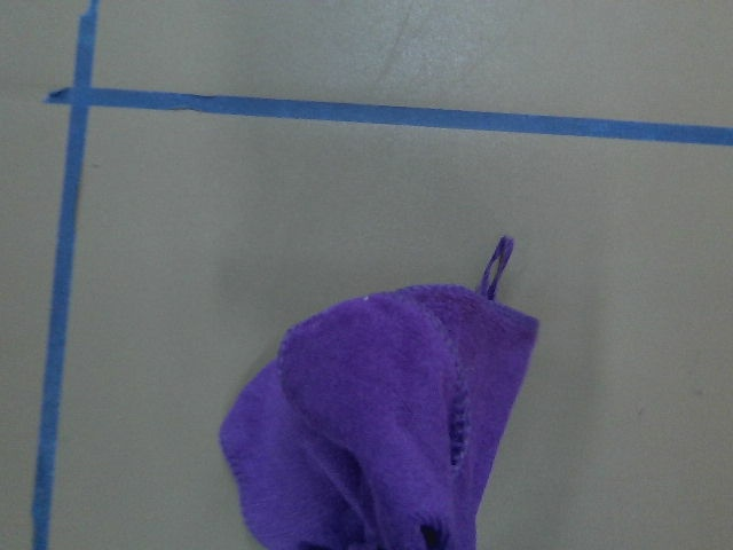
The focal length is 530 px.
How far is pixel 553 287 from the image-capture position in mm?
282

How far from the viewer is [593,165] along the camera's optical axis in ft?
0.936

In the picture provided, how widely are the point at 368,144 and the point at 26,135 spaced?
185mm

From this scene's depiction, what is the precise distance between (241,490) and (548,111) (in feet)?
0.846

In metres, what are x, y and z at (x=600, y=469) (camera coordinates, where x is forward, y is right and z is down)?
(0.277, 0.122, 0.103)

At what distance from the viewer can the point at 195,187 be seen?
28.5cm

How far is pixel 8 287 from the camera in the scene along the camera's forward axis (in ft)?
0.925

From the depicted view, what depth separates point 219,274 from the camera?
282mm

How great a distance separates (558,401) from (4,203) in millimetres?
314

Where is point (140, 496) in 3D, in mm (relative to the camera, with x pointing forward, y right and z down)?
(277, -119, 117)

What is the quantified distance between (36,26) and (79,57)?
30 millimetres

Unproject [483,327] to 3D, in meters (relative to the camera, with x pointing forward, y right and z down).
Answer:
(0.266, 0.058, 0.027)

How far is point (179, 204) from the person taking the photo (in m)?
0.284

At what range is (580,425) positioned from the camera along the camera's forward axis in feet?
0.913

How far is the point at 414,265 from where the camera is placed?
0.283 metres

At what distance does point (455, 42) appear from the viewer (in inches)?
11.36

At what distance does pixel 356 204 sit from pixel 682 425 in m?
0.208

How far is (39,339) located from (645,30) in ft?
1.205
